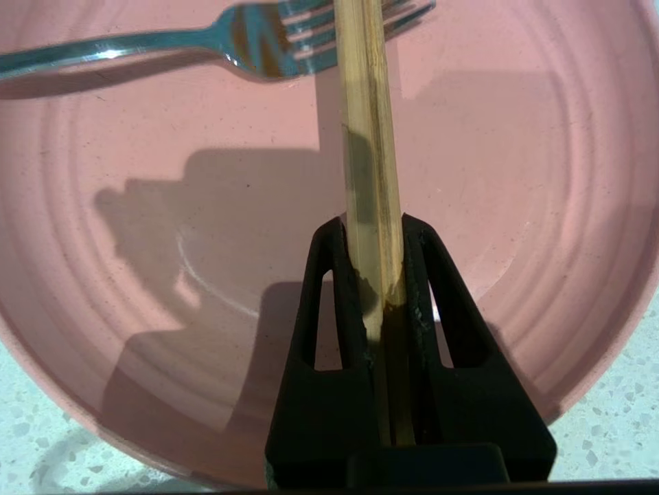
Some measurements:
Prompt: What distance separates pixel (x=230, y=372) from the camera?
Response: 13.9 cm

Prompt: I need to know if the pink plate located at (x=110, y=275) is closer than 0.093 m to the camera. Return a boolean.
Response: false

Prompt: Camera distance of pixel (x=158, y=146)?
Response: 14.7 cm

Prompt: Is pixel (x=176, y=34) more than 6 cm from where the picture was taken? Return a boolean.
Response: true

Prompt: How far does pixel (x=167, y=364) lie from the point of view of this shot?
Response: 13.6 cm

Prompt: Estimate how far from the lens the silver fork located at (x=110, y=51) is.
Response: 13.9 cm

